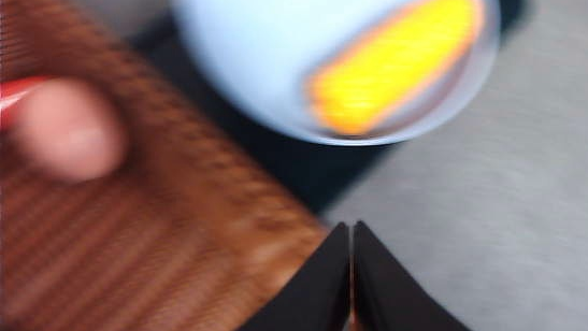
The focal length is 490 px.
Question: If detections are sorted by top-left-origin y in descending order, which comes first, the corn or the egg at pixel x=68, y=130?
Answer: the egg

Question: To keep the corn in the shot while discarding one half, right or left, which half goes?
Answer: left

Question: Turn the image a quarter turn anticlockwise: which of the egg at pixel x=68, y=130 or the corn is then nearer the left-hand edge?
Answer: the corn

Question: Which of the image's two halves, left or right, should you print if you want the egg at pixel x=68, y=130 out of the print?
Answer: right

Question: If a robot mixed up left and right and fetched what it thought was the right one of the corn and the egg at pixel x=68, y=130 in this image, which would it bring, the egg at pixel x=68, y=130 or the corn?
Answer: the egg

